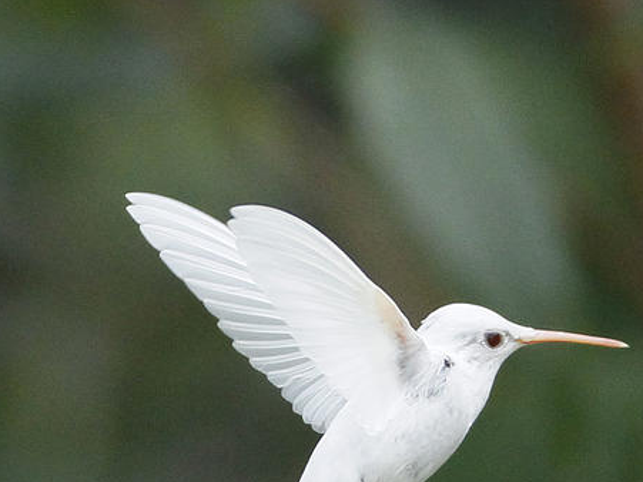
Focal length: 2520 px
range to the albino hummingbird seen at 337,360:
45.7 centimetres
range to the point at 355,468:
45.7 centimetres
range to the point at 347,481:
45.6 centimetres
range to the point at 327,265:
44.6 centimetres
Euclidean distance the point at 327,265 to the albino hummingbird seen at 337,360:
2.0 centimetres
